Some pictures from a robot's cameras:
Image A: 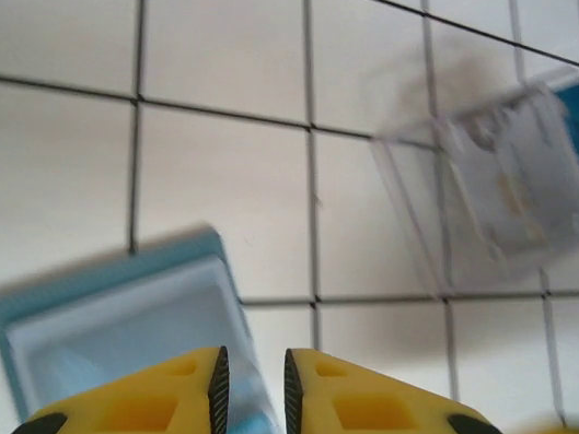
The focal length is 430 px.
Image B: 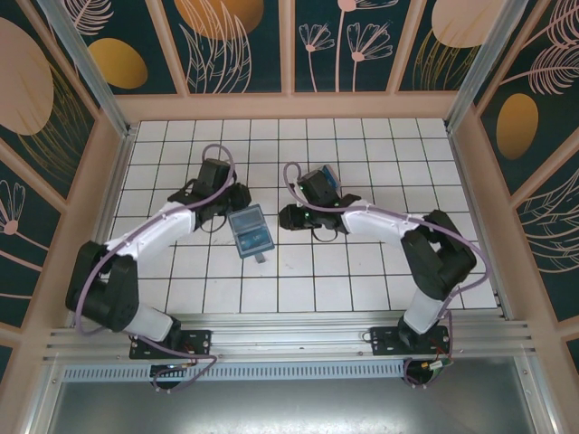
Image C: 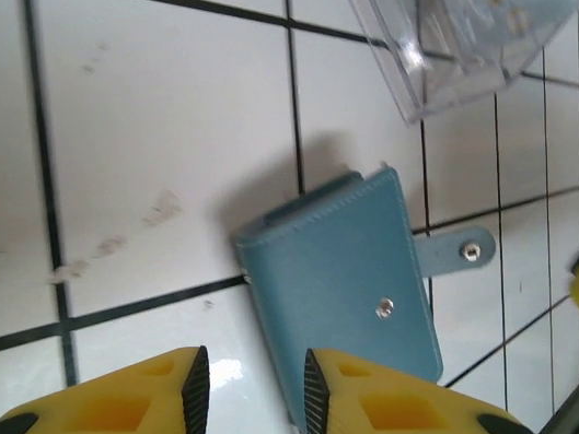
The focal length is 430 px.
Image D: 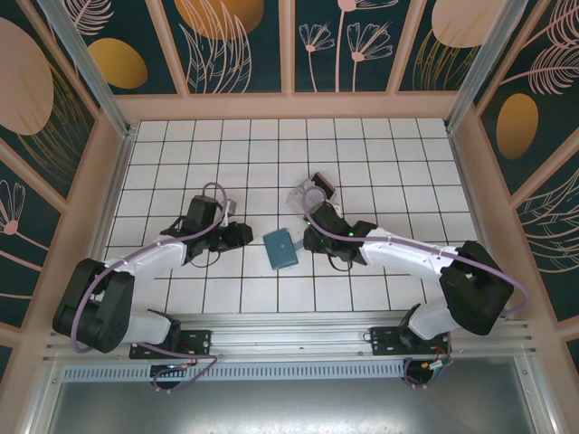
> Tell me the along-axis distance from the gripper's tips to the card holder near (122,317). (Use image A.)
8.5 cm
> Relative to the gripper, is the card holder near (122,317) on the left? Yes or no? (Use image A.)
yes
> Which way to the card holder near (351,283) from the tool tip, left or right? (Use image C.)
right
